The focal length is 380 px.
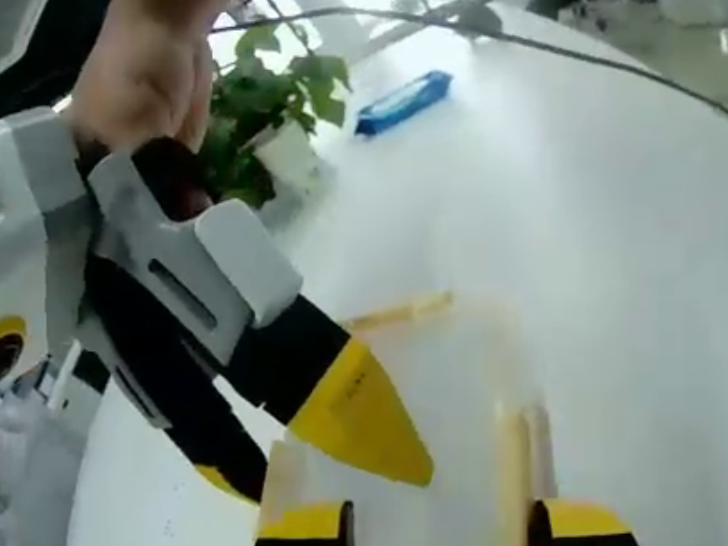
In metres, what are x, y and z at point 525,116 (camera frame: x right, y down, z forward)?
(0.174, -0.185, 0.379)

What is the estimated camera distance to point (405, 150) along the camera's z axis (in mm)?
486

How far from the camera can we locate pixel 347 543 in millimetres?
77

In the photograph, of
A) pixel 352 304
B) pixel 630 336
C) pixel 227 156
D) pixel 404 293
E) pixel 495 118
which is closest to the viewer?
pixel 630 336

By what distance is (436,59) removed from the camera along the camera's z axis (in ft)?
2.689

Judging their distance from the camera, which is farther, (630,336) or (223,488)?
(630,336)

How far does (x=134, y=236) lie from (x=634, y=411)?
0.684 ft

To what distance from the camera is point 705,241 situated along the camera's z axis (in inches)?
6.33

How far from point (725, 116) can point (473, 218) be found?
10.78 inches

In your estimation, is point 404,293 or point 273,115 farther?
point 273,115

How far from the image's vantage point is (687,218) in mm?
179

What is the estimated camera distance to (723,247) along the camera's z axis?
150mm

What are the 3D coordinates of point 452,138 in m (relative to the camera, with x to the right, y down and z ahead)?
(0.101, -0.168, 0.436)

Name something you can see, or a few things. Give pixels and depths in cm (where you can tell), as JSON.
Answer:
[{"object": "cable", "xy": [628, 68]}, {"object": "potted plant", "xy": [273, 97], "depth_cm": 49.7}, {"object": "blue box", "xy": [398, 100], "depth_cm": 58.6}, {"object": "clear plastic container", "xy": [430, 495]}, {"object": "round white table", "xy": [694, 309], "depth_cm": 14.4}]

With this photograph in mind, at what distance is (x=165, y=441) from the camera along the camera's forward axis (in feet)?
1.279

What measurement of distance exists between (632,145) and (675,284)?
0.159 m

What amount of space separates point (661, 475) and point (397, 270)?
9.75 inches

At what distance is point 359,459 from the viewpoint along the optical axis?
0.320 ft
